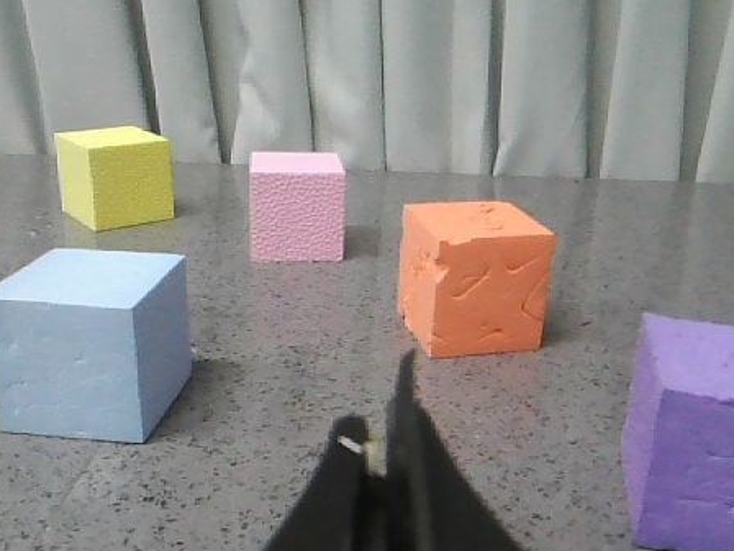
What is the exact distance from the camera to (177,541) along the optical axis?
269 millimetres

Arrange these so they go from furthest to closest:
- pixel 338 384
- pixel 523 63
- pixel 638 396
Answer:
pixel 523 63 → pixel 338 384 → pixel 638 396

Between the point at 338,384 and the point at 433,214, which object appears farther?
the point at 433,214

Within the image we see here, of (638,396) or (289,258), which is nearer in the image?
(638,396)

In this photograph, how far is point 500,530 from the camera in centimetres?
8.3

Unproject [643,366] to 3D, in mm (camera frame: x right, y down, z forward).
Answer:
(100, 33, 294)

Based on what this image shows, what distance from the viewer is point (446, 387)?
37.1 centimetres

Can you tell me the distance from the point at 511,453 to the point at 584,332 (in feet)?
0.43

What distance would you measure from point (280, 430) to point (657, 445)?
0.15 meters

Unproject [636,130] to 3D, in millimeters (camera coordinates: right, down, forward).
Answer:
(248, -134, 743)

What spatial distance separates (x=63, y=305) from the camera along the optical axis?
11.98 inches

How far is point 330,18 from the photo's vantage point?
28.97 inches

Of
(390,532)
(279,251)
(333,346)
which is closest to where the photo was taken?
(390,532)

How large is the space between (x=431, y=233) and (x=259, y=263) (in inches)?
6.47

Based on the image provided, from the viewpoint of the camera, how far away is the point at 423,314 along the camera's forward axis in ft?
1.32

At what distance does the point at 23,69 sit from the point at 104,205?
28.7cm

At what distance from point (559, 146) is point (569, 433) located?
1.533ft

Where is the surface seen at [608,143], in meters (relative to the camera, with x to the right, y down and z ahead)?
(0.226, -0.123, 0.752)

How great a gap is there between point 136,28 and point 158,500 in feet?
1.88

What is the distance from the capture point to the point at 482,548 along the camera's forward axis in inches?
3.13

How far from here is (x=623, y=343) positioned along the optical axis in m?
0.42

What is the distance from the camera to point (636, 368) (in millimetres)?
306
